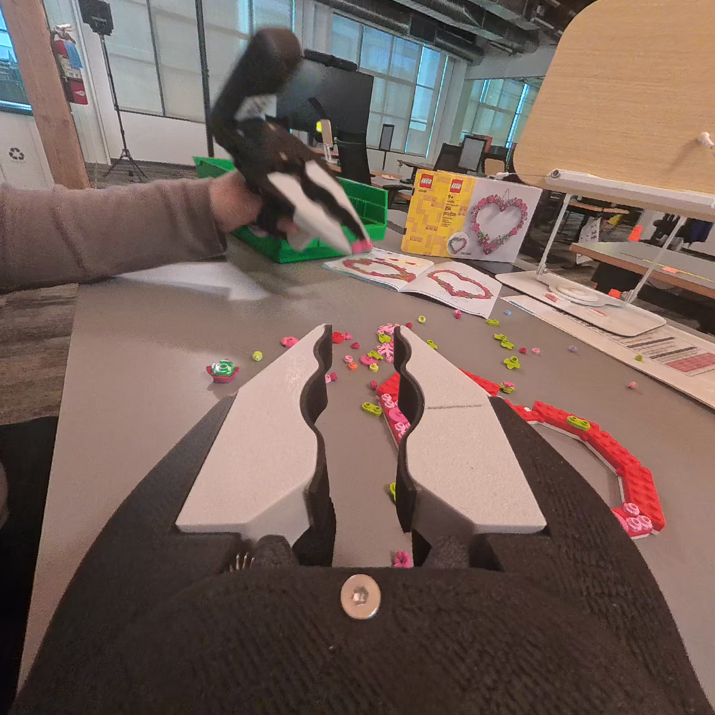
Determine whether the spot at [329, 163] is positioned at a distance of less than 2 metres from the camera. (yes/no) no
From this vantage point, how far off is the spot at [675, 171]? It's roughly 42.8 centimetres from the lens.
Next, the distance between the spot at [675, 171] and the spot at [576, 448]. Close to 42.7 centimetres.
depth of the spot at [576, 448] 25.2 centimetres.
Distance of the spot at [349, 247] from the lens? The depth is 33.7 centimetres.
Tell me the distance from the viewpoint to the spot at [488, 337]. Around 39.5 centimetres.
